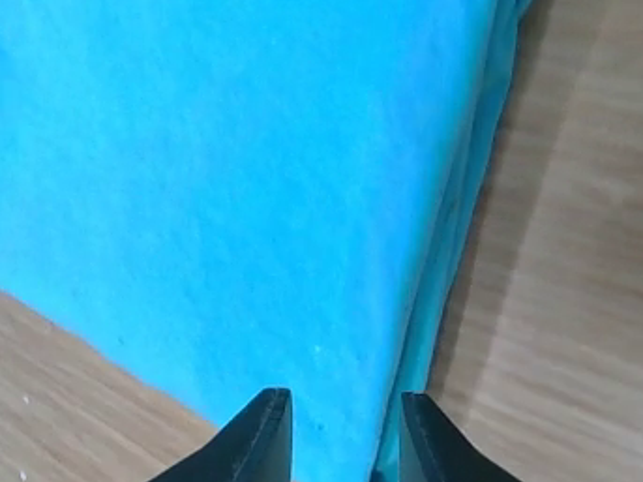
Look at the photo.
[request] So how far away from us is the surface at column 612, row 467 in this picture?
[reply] 178 millimeters.
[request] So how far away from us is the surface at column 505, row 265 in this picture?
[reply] 188 millimeters.
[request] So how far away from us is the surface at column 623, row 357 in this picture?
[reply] 172 millimeters.
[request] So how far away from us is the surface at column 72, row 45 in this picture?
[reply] 257 millimeters.
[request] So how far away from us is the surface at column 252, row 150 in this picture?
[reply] 208 millimeters.
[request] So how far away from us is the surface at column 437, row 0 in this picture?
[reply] 166 millimeters.
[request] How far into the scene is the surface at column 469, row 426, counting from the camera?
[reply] 204 millimeters.
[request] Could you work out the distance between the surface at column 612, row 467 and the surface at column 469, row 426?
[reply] 41 millimeters.
